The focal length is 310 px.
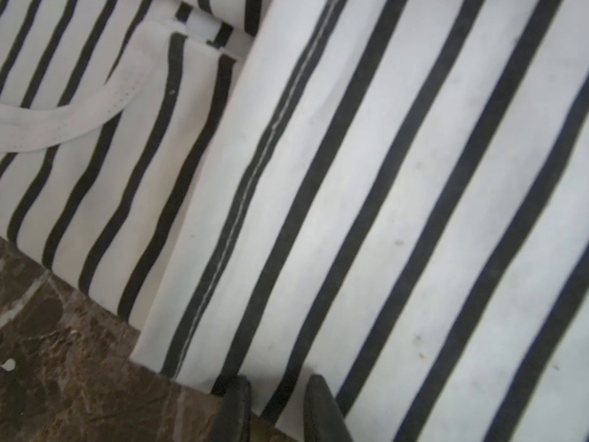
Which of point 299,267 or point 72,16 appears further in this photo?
point 72,16

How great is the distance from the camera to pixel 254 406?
9.7 cm

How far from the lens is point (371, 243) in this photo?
3.61 inches

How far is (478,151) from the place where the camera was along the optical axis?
8.6 cm

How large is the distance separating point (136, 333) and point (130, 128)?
0.231 ft

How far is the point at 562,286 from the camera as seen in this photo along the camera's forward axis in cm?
8.3

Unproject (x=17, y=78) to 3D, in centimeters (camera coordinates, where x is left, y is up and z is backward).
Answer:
(11.5, 5.6, -12.2)

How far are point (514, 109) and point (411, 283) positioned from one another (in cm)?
5.0

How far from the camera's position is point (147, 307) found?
0.352ft

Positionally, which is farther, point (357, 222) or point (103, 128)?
point (103, 128)

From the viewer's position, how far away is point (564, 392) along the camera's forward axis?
8.3 cm

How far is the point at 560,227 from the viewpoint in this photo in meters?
0.08

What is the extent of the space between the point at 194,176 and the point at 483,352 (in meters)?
0.10

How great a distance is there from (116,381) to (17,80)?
12.1 cm

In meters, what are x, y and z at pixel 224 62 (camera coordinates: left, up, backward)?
(0.024, 0.050, -0.103)

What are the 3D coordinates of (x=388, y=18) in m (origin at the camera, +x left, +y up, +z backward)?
(-0.026, 0.053, -0.088)

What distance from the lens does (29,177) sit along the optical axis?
0.384 feet

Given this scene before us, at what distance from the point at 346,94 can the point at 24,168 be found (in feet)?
0.41

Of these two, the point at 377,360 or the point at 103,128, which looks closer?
the point at 377,360

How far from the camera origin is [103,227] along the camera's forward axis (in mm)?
112
